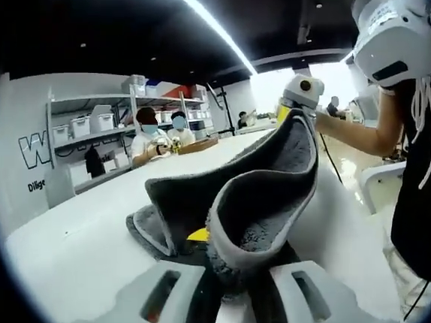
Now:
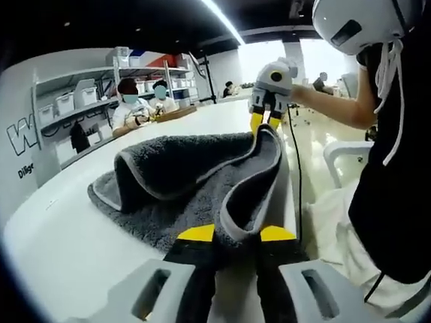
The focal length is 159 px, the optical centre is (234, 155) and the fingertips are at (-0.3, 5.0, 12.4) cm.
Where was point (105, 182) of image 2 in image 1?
[147, 215]
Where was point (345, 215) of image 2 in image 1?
[387, 240]
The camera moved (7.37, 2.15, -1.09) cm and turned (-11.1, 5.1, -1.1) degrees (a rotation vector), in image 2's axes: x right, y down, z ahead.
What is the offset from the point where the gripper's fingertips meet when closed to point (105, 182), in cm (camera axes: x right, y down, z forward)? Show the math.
In image 1: (147, 215)
Lens distortion: too large to triangulate
Depth ≈ 22.4 cm
Right of the camera ≈ -24.5 cm
Down from the camera ≈ 5.0 cm
Offset = (right, down, depth) - fingertips = (-24.5, 5.0, 22.4) - (-0.3, 5.0, 12.4) = (-24.2, 0.0, 10.0) cm
If I closed now, would that point be between the fingertips? no
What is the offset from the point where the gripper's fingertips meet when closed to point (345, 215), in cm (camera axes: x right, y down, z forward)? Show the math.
In image 1: (387, 240)
Lens distortion: too large to triangulate
Depth ≈ 22.5 cm
Right of the camera ≈ 20.3 cm
Down from the camera ≈ 10.9 cm
Offset = (right, down, depth) - fingertips = (20.3, 10.9, 22.5) - (-0.3, 5.0, 12.4) = (20.6, 5.9, 10.1) cm
If I closed now, would that point be between the fingertips? no
